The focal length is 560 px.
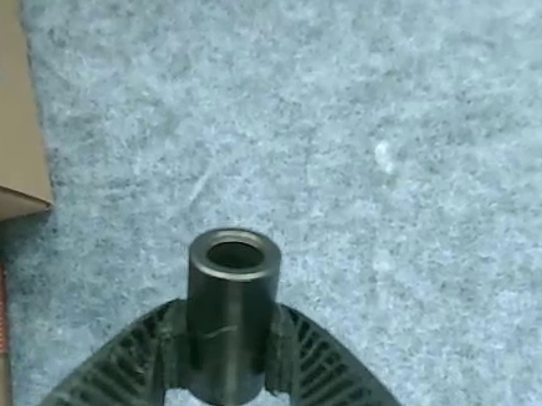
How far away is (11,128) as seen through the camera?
15.3 cm

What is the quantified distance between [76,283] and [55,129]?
0.048 m

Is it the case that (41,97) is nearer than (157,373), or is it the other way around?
(157,373)

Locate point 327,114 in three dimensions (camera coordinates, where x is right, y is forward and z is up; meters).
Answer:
(0.017, 0.168, 0.026)

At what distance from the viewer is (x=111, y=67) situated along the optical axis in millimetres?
175

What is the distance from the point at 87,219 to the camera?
6.66 inches

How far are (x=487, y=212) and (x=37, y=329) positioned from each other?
0.136 metres

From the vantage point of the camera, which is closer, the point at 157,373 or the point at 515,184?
the point at 157,373

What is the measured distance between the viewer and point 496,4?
0.555 ft

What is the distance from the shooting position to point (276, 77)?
171 millimetres

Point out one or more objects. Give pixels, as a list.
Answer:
- black sleeve (234, 268)

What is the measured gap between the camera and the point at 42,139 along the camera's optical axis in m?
0.173

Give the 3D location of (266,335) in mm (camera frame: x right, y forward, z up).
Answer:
(-1, 114, -27)

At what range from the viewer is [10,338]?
166 mm

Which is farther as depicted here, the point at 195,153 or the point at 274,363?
the point at 195,153

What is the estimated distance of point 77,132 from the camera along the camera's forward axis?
0.567 feet

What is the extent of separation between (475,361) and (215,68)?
0.373 ft

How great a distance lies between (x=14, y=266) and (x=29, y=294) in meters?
0.010
